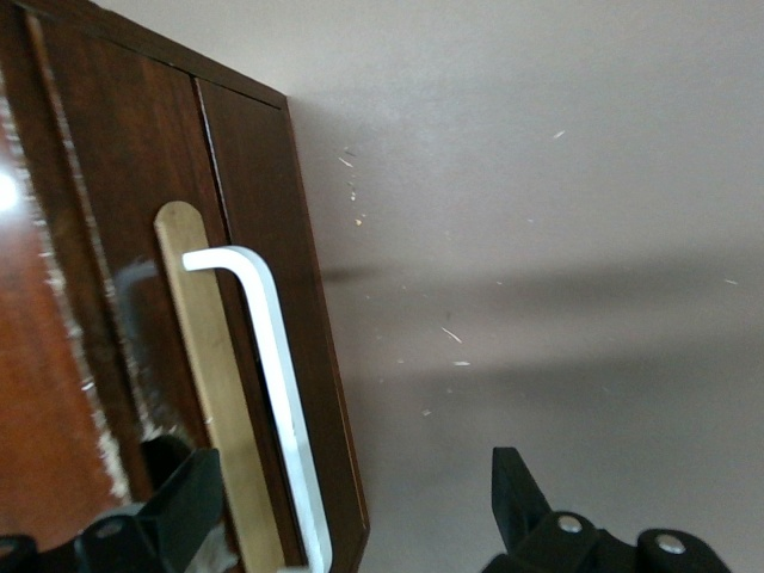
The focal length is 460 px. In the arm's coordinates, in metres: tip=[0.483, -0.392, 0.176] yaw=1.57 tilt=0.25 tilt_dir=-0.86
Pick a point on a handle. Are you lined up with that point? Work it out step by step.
Handle: pixel (245, 263)
Where the gripper would land: (417, 318)
Offset right in the picture ≈ -0.048 m
Offset up in the picture ≈ 0.068 m
Picture right, in the arm's axes = (cos(yaw), sin(yaw)) = (cos(1.57), sin(1.57)) = (0.001, 1.000)
Picture up, in the arm's axes = (-sin(yaw), cos(yaw)) = (-1.000, 0.001)
Move = offset right * picture right + offset up * picture up = -0.048 * (0.001, 1.000) + 0.068 * (-1.000, 0.001) = (-0.068, -0.048) m
New position = tip + move = (0.483, -0.392) + (-0.068, -0.048) = (0.415, -0.440) m
Distance to move = sqrt((-0.068)^2 + (-0.048)^2) = 0.083 m
Lined up (within 0.02 m)? 0.083 >= 0.02, so no
